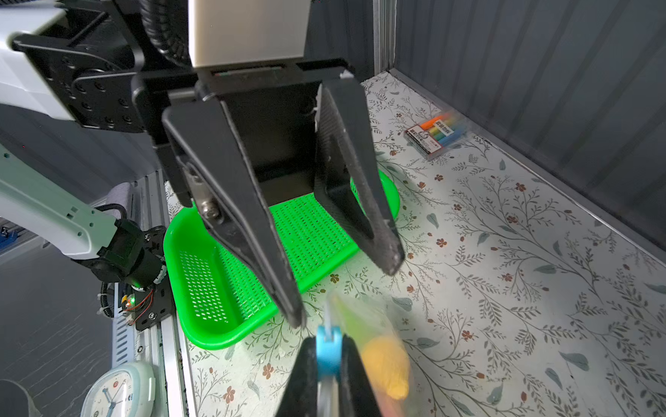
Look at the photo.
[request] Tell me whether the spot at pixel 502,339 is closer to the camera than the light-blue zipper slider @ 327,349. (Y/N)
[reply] N
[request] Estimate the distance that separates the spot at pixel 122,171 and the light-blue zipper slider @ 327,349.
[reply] around 0.809 meters
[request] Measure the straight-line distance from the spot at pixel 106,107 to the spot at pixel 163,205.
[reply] around 0.526 meters
